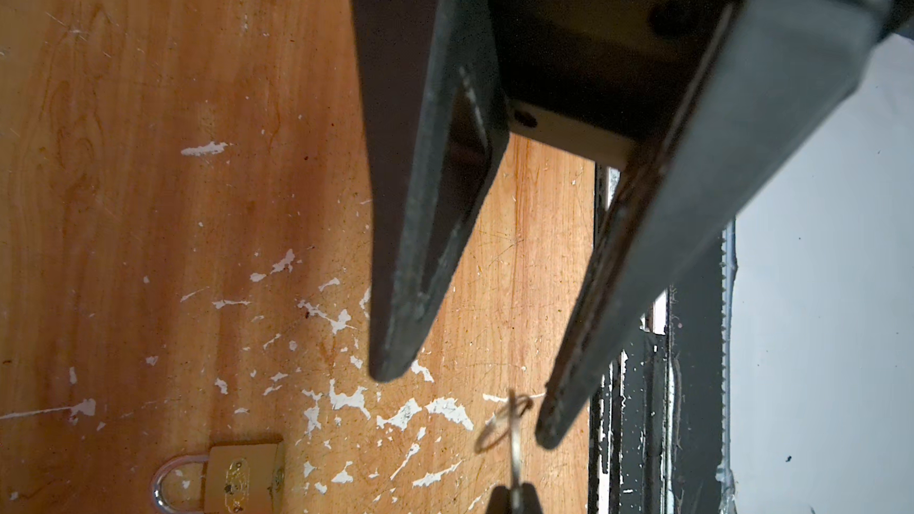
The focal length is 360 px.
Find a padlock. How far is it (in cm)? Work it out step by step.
Position in the image: (243, 495)
Edges: (151, 489), (283, 482)
Size in pixels = sqrt((283 - 151)^2 + (489 - 482)^2) = 132 px
True size: about 8.2 cm
Depth = focal length * true size / size in pixels = 360 * 8.2 / 132 = 22.4 cm
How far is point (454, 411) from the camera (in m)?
0.274
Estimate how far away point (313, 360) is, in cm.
25.6
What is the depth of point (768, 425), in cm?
33.0
